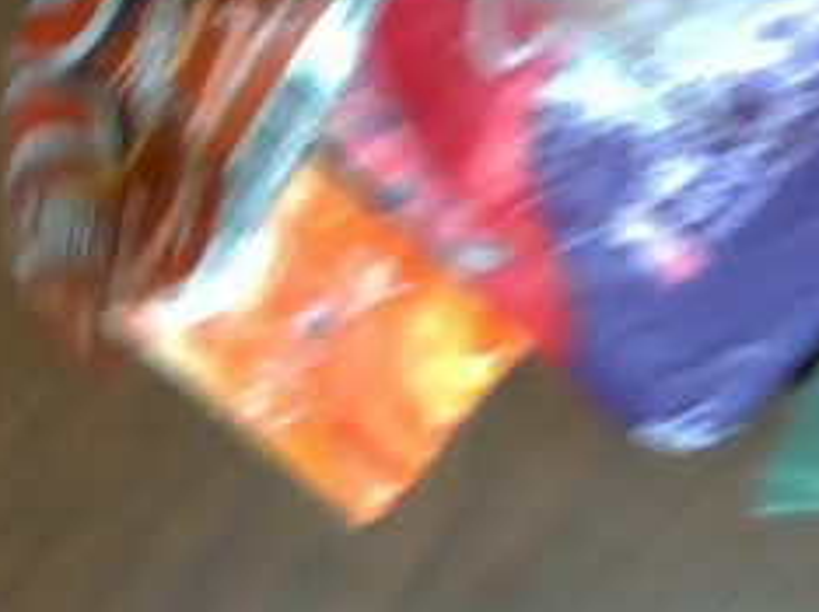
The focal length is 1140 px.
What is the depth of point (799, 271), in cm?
18.9
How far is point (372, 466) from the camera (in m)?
0.227
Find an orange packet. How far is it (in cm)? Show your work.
Pixel: (351, 354)
Edges: (240, 267), (449, 437)
Apparent span = sqrt((449 - 240)^2 + (437 - 267)^2) = 269 px
Real span: about 5.3 cm
Depth = focal length * real span / apparent span = 1140 * 5.3 / 269 = 22.5 cm
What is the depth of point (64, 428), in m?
0.256
